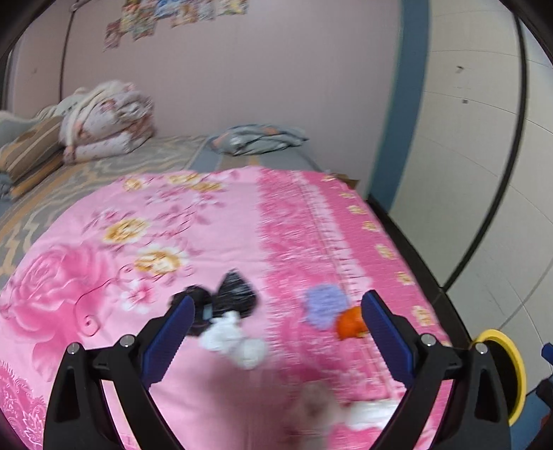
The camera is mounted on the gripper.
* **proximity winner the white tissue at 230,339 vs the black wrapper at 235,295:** The white tissue.
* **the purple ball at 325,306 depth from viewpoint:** 25.1 cm.
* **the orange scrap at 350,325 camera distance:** 24.2 cm.
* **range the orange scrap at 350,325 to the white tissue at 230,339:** 14.8 cm.
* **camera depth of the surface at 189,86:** 126.6 cm.
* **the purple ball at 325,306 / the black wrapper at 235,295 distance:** 11.8 cm.
